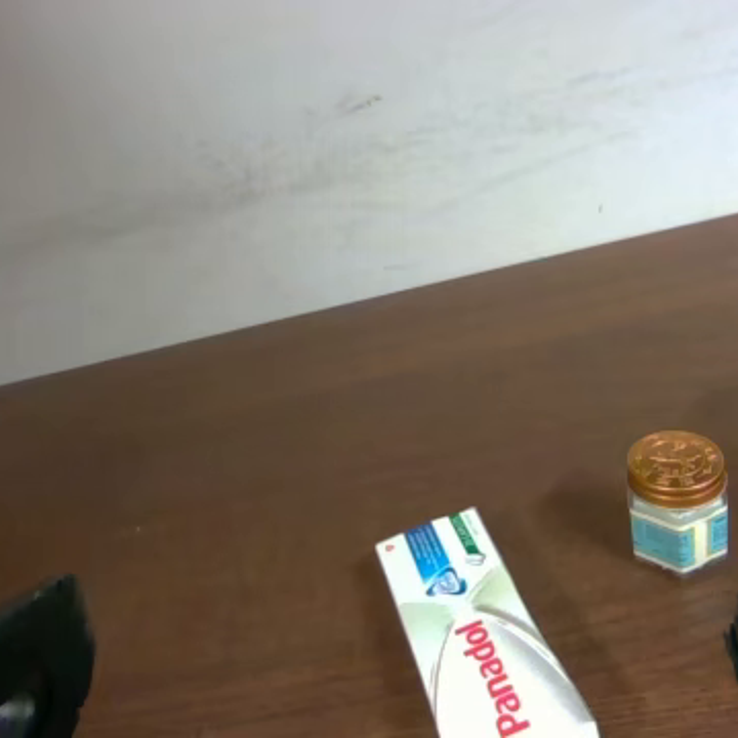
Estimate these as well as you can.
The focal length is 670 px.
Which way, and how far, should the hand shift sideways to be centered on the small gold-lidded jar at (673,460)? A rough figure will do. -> right: 4 inches
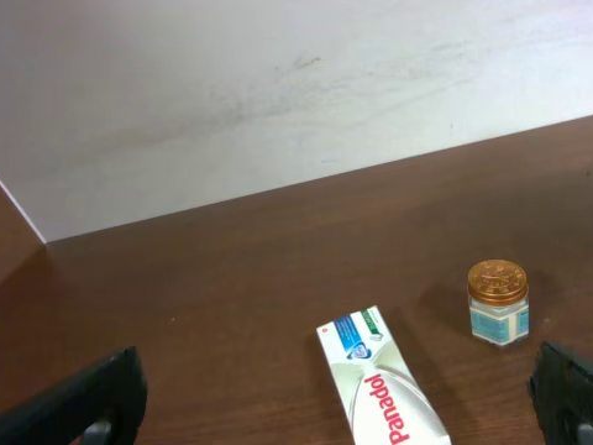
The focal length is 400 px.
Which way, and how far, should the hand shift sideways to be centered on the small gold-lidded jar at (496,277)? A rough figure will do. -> right: 4 inches
